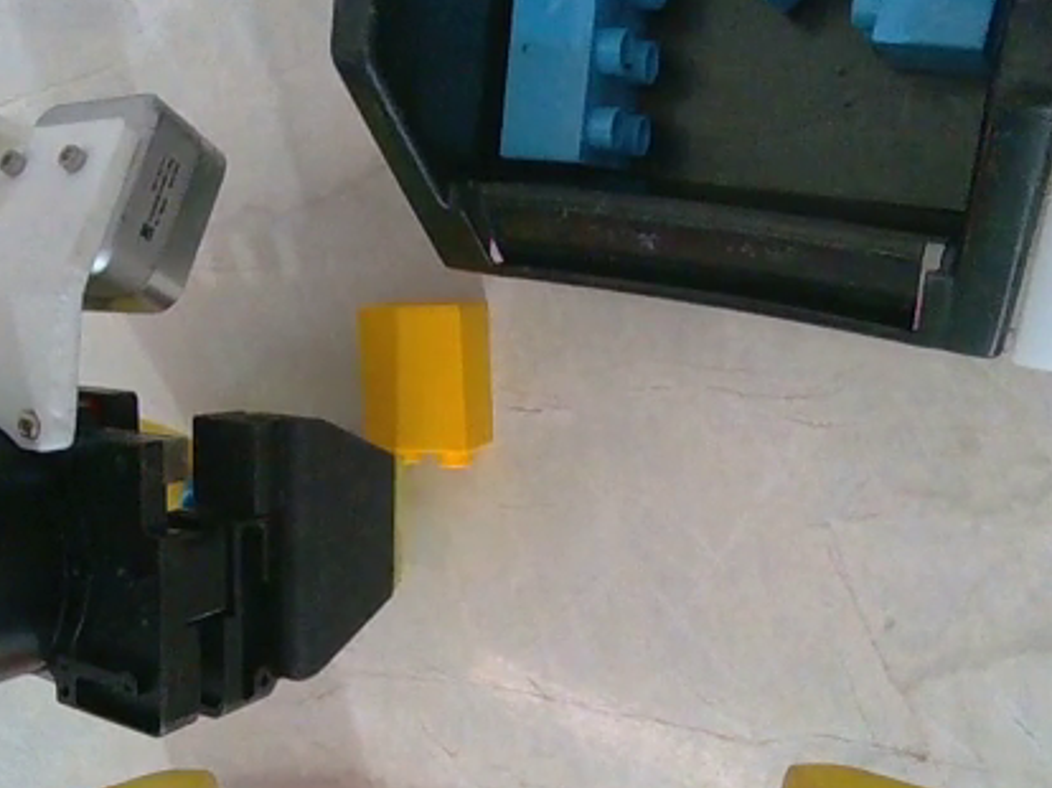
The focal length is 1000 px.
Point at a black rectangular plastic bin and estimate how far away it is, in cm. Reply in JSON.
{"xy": [700, 250], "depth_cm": 19.6}
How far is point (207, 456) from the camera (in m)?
0.214
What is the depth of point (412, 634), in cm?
29.5
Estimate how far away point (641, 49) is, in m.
0.217
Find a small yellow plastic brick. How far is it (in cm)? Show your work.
Position in the image: (423, 377)
Edges: (422, 302), (427, 460)
Span in pixels = √((427 - 422)² + (460 - 302)²) = 158 px
Physical span ≈ 4.1 cm
Distance = focal length × physical span / span in pixels = 1000 × 4.1 / 158 = 25.9 cm
